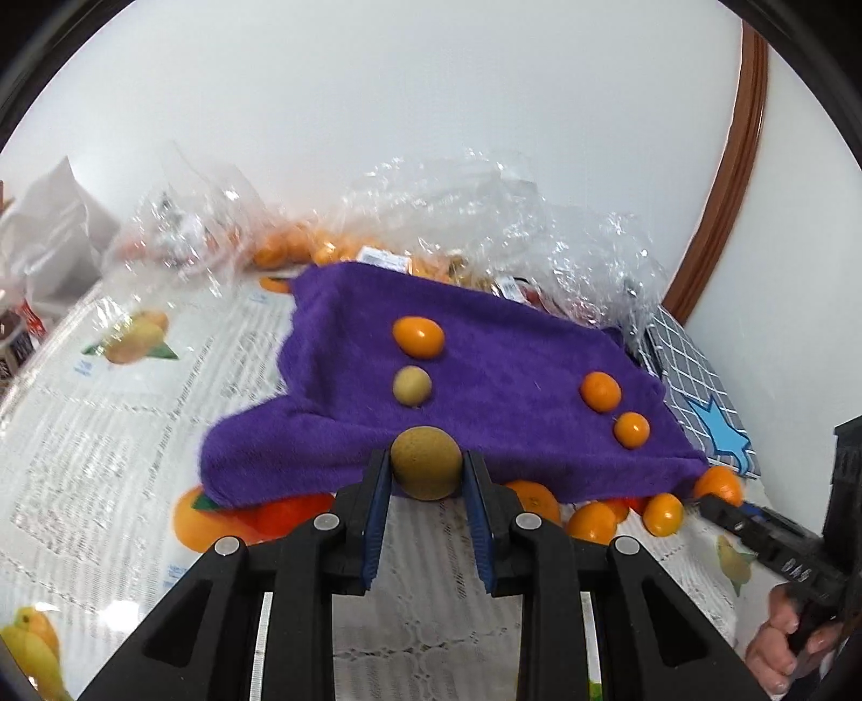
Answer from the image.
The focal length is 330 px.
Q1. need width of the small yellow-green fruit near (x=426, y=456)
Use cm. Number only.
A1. 2.5

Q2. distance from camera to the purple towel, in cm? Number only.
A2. 28.4

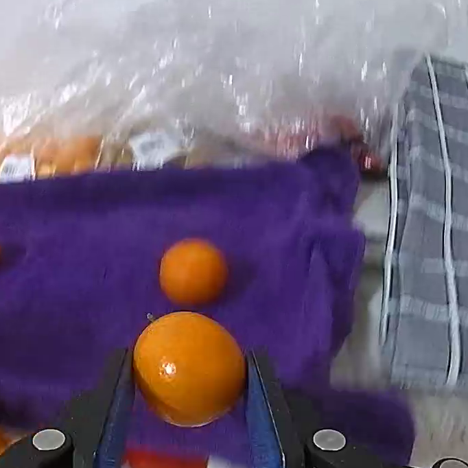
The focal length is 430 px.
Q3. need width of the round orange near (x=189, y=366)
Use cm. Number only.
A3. 2.9

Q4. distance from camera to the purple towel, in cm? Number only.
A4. 25.5

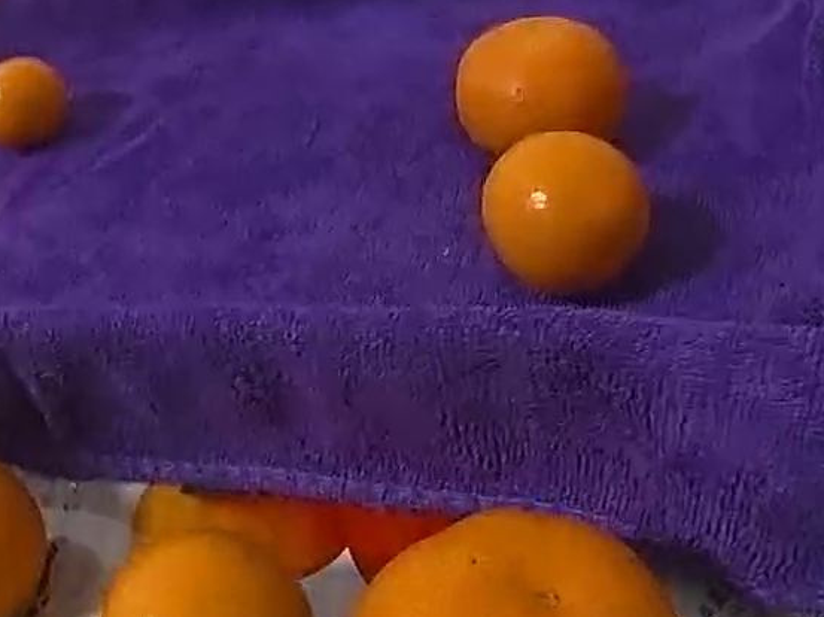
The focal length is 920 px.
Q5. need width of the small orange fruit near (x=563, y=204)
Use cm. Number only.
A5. 3.2

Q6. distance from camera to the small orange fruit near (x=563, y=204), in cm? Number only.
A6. 16.2

